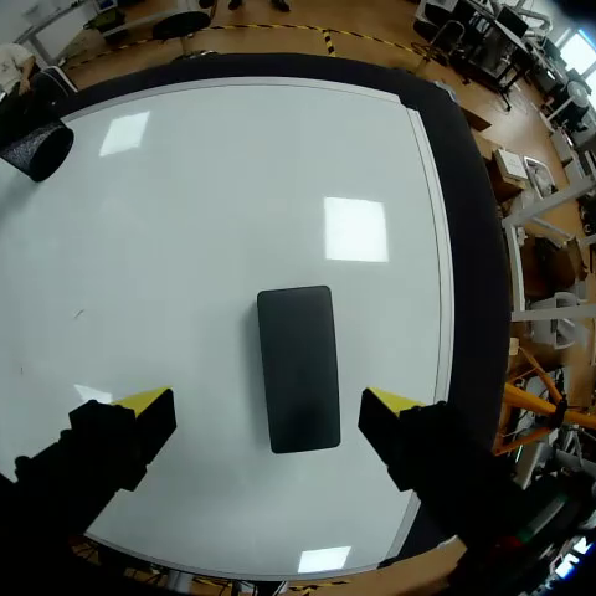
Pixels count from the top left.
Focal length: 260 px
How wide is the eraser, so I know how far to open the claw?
Around 4.6cm
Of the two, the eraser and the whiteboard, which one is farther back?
The whiteboard
